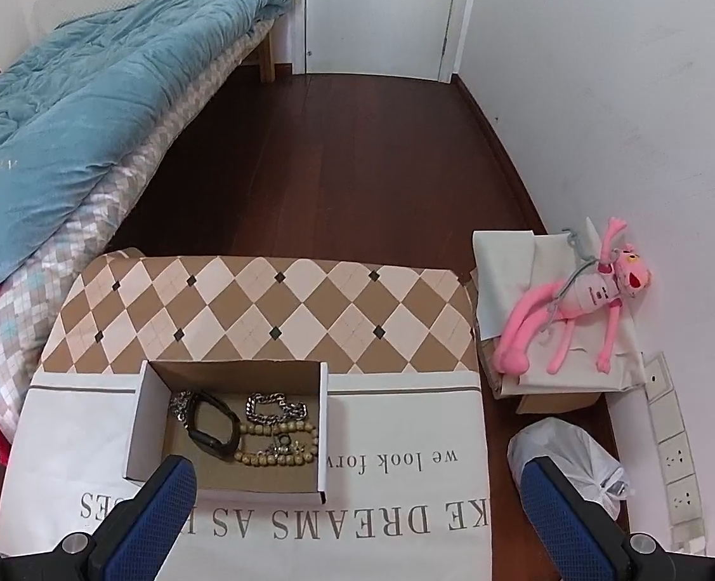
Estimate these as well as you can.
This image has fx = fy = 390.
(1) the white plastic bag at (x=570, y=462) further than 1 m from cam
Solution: no
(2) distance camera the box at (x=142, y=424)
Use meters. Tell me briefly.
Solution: Close to 0.311 m.
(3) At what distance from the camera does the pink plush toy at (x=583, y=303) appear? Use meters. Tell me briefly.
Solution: 0.755 m from the camera.
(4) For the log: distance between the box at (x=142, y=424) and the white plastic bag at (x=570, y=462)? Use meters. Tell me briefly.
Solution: They're about 0.746 m apart.
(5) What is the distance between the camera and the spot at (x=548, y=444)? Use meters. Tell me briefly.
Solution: About 0.705 m.
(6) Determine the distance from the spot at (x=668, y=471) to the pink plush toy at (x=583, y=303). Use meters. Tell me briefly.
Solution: My estimate is 0.408 m.
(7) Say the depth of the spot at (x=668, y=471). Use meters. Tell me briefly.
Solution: 0.531 m or so.
